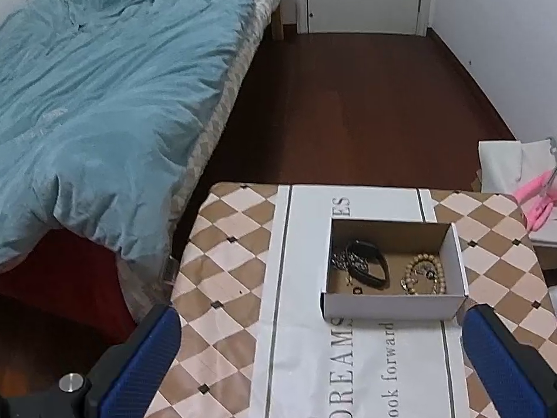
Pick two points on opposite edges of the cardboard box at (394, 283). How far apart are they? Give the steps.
True span: about 14.0 cm
Opposite edges: (394, 321), (396, 221)
Span in the image = sqrt((396 - 394)^2 + (321 - 221)^2) = 100 px
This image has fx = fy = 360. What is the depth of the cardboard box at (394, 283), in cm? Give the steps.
Depth = focal length * true span / span in the image = 360 * 14.0 / 100 = 50.4 cm
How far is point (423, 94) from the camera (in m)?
1.77
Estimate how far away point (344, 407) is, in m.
0.39
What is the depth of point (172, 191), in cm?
59.0
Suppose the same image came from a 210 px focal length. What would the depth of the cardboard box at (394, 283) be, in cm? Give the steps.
Depth = focal length * true span / span in the image = 210 * 14.0 / 100 = 29.4 cm
